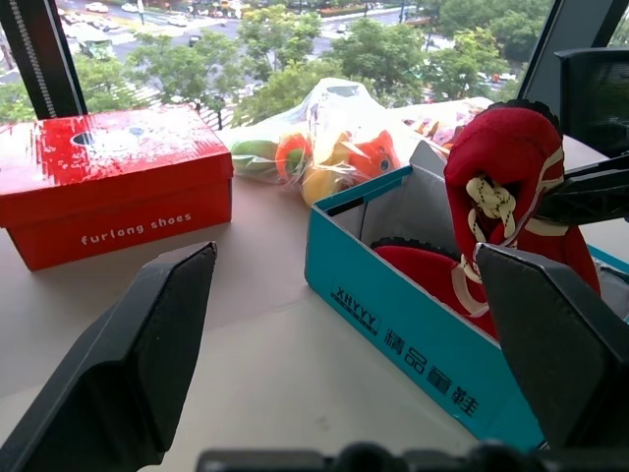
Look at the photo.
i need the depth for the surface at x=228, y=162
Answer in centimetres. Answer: 33.6 centimetres
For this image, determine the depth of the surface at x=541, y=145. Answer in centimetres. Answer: 18.0 centimetres
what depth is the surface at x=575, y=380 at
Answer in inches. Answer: 2.6 inches
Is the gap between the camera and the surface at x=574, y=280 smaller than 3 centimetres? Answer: No
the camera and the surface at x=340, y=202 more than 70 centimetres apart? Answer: No
